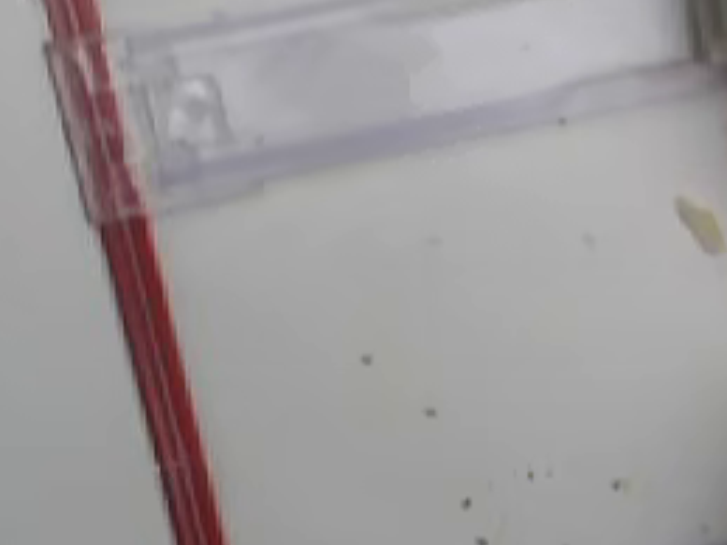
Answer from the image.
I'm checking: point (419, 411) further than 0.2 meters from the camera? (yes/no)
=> yes
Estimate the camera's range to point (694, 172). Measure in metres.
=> 0.296 meters
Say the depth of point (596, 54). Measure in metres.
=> 0.292 meters
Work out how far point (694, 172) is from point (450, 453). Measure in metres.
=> 0.082 meters
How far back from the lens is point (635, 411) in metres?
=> 0.305 meters
